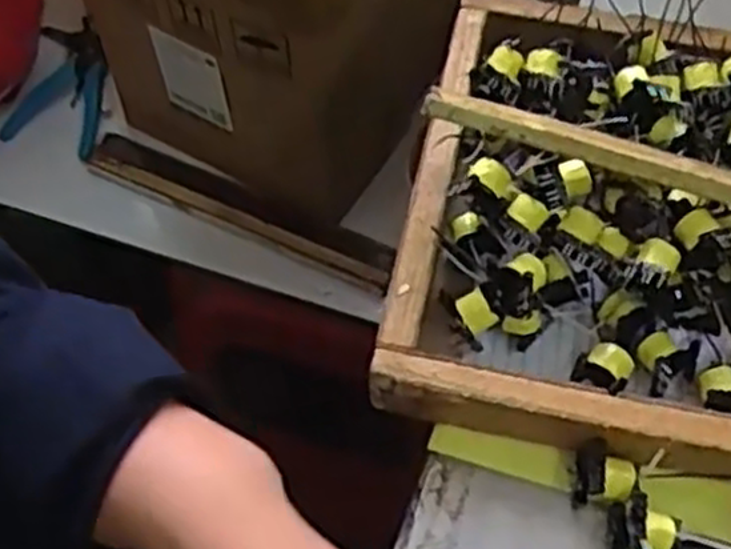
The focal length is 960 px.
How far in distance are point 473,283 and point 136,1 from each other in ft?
1.225

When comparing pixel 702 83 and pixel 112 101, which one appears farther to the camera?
pixel 112 101

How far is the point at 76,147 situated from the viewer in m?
0.822

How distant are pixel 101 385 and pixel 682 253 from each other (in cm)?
24.3

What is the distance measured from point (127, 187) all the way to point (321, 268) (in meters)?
0.186

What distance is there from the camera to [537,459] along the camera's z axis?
1.339 ft

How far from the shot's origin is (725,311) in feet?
1.320

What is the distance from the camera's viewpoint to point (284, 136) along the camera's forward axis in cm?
68.4

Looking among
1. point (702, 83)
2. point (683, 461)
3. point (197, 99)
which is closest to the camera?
point (683, 461)

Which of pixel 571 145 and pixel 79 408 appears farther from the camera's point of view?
pixel 571 145

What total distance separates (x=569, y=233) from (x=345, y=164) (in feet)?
1.006

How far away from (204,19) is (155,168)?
196 millimetres

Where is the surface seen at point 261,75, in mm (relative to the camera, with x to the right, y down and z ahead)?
(-68, -132, 629)

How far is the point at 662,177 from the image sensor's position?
39.5cm

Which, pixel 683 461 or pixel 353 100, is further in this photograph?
pixel 353 100

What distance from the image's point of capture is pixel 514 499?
0.402 meters

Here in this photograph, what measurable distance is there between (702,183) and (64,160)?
1.881 feet

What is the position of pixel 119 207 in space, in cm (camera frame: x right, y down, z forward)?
(-19.9, -5.5, 78.1)

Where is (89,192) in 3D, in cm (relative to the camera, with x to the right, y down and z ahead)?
(-22.6, -6.8, 79.2)

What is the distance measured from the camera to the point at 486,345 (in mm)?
426

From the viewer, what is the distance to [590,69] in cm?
45.5

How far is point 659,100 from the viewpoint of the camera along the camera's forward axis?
44.4 cm

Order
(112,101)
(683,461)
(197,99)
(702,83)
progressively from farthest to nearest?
(112,101) → (197,99) → (702,83) → (683,461)
